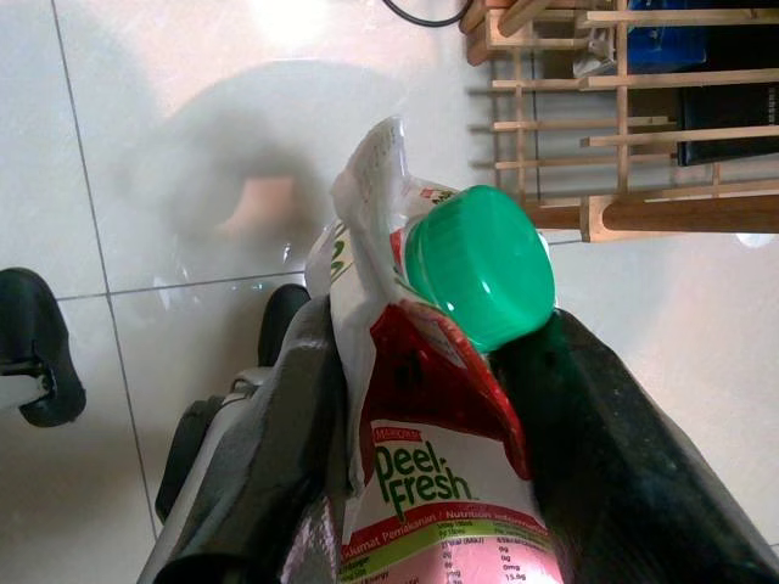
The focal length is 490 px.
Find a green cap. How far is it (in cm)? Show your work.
Pixel: (477, 260)
Edge pixels: (431, 213), (542, 324)
Apparent span = sqrt((542 - 431)^2 + (324 - 213)^2) = 157 px
Physical span: about 2.4 cm
Distance = focal length * physical span / apparent span = 490 * 2.4 / 157 = 7.5 cm
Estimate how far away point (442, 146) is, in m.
0.627
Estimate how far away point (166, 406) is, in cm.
63.1
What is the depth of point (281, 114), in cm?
59.8
